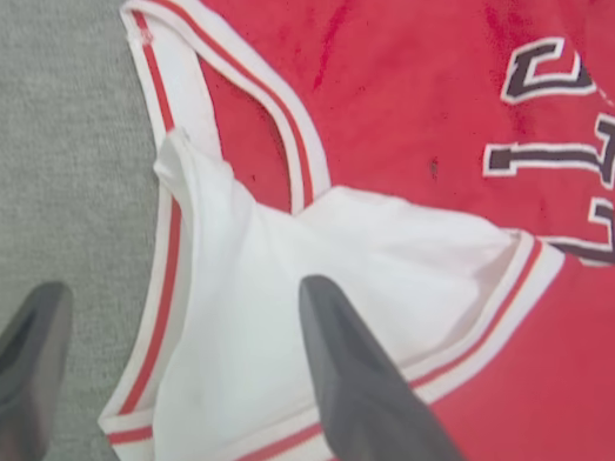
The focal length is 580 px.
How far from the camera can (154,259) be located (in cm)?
19.0

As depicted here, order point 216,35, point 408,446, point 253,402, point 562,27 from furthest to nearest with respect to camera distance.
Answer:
point 562,27, point 216,35, point 253,402, point 408,446

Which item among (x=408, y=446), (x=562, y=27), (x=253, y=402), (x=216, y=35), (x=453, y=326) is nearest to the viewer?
(x=408, y=446)

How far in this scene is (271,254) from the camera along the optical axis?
183 mm

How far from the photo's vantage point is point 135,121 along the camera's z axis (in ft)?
0.672

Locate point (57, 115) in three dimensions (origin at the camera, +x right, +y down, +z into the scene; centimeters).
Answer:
(-8.9, -4.1, 19.7)

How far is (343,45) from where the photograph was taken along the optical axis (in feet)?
0.770

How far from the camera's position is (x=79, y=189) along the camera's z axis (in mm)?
190

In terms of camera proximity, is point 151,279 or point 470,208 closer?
point 151,279

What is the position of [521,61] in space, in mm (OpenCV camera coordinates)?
(84, -68, 249)

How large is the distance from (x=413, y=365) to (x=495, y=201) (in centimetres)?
7.8

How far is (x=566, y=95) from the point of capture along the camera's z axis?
24.0cm

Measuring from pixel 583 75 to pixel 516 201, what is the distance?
5.7 cm

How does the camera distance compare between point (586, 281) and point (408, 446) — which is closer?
point (408, 446)

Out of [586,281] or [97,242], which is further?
[586,281]

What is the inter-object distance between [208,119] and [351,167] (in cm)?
5.5

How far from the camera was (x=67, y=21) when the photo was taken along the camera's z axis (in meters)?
0.211

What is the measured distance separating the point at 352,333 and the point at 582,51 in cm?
23.0

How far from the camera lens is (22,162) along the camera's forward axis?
0.614 feet

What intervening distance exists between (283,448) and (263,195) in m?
0.084

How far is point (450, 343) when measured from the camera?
0.193m

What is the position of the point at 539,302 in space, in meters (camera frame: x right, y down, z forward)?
(0.077, 0.024, 0.207)

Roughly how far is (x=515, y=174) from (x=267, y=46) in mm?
107
